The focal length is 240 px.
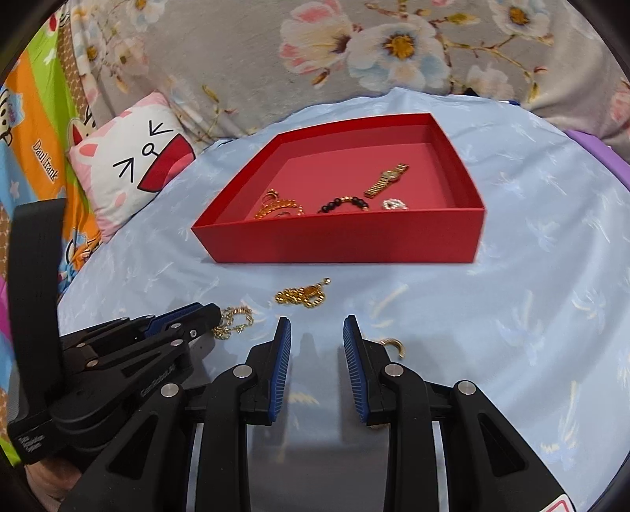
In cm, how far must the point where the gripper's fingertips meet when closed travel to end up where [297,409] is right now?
4.9

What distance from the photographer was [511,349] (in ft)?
0.343

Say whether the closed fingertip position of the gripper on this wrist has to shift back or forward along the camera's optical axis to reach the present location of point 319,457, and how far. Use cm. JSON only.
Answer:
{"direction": "back", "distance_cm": 2.9}

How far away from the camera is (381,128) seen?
0.305 metres

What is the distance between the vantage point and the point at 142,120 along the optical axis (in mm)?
449

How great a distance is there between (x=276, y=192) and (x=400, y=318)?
216 millimetres

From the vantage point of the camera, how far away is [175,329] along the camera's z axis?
125 millimetres

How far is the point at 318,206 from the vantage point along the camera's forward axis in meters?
0.254

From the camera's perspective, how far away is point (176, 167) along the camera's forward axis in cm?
52.5

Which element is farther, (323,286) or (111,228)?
(111,228)

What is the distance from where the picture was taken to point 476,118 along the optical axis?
0.981 ft

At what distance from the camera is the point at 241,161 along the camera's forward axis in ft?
1.424

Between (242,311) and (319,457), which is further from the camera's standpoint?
(242,311)

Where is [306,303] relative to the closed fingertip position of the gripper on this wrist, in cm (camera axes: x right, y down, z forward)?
(-0.8, -0.9, 4.4)

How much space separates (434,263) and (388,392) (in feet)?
0.407

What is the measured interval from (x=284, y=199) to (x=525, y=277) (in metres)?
0.266

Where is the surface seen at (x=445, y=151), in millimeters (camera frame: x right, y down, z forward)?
(138, -122, 214)

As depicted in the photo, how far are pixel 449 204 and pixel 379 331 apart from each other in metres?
0.145

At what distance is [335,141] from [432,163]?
6.08 inches

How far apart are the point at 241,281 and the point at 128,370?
139 millimetres

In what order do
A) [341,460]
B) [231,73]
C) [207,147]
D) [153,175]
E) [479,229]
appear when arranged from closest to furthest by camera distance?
[341,460]
[479,229]
[231,73]
[153,175]
[207,147]

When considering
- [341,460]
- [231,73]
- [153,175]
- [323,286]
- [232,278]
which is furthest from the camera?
[153,175]

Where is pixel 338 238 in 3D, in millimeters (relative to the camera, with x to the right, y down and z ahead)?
(16, -19, 170)

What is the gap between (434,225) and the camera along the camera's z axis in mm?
141

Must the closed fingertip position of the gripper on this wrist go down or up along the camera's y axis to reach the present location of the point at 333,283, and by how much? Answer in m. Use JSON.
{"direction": "up", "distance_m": 0.023}

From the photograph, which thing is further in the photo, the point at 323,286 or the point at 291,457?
the point at 323,286

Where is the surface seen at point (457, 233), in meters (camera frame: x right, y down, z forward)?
(0.093, -0.021, 0.140)
